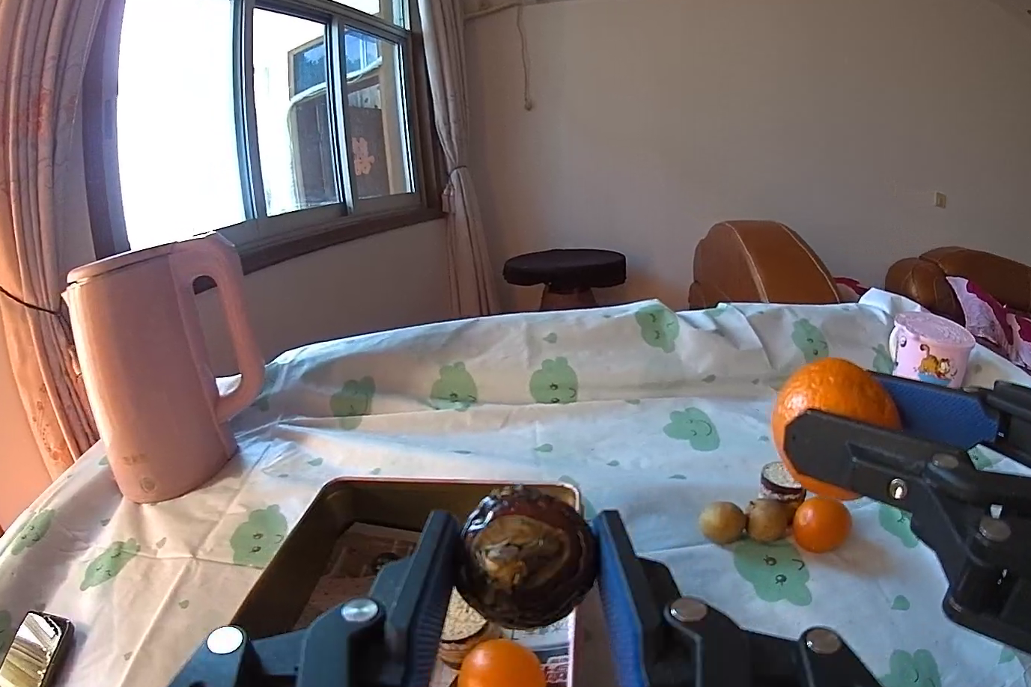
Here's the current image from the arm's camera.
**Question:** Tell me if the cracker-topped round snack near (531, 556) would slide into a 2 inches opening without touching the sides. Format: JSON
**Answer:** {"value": true}

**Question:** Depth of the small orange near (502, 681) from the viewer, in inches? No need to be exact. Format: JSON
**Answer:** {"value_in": 6}

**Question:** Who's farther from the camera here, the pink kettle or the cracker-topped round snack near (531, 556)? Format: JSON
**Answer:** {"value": "pink kettle"}

